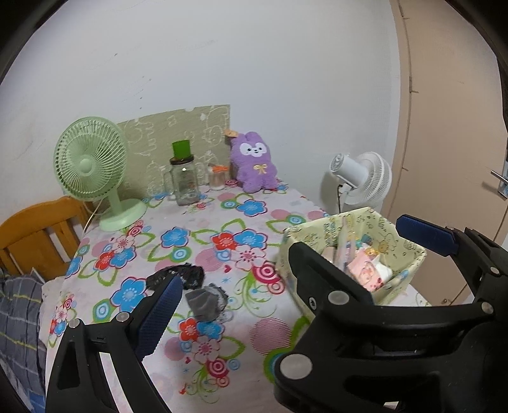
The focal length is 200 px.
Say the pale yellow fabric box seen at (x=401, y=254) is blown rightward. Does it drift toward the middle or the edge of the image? the edge
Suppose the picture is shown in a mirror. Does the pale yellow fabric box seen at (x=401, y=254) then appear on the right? no
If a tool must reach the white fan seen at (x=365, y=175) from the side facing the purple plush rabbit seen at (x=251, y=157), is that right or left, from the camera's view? left
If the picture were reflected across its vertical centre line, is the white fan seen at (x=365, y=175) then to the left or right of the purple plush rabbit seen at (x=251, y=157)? left
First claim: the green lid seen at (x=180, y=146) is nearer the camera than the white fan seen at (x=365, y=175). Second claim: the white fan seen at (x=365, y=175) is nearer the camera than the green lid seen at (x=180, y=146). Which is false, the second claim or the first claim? the second claim
